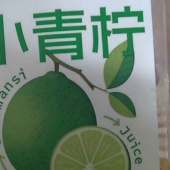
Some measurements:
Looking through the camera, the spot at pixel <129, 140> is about six centimetres away.
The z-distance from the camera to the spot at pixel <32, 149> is six centimetres.
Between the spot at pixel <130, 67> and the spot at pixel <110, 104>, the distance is one centimetre.
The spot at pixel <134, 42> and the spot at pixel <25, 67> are three centimetres apart.
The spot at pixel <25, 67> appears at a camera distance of six centimetres.
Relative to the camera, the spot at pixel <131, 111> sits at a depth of six centimetres.
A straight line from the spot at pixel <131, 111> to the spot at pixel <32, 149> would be three centimetres long.
